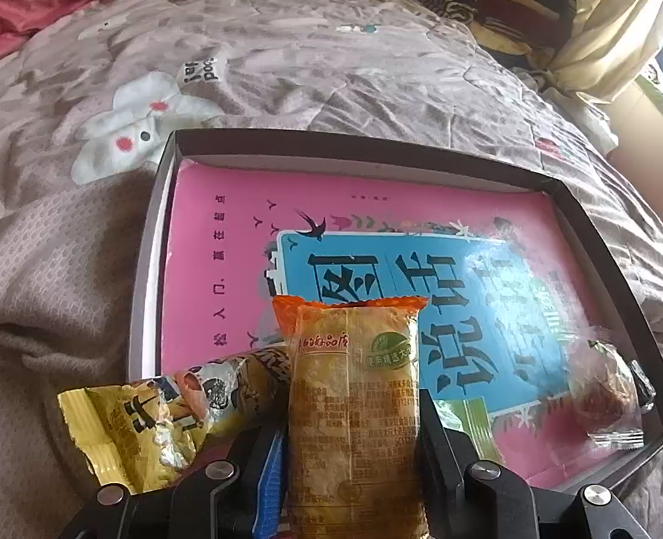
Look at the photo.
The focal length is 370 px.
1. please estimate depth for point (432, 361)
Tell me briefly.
In this image, the depth of point (432, 361) is roughly 0.174 m.
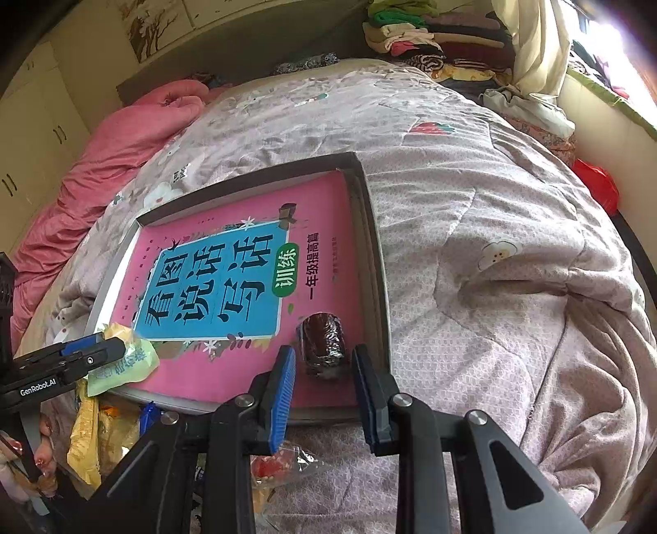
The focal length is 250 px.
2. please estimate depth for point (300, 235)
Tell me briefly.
In this image, the depth of point (300, 235) is roughly 0.210 m.
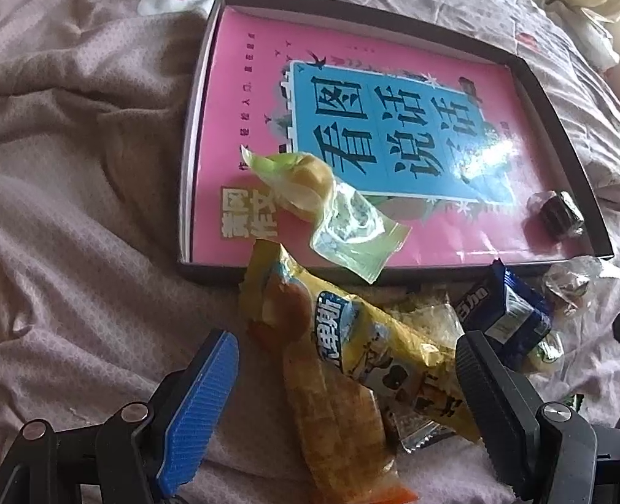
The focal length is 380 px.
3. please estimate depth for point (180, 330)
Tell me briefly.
In this image, the depth of point (180, 330) is roughly 0.160 m.
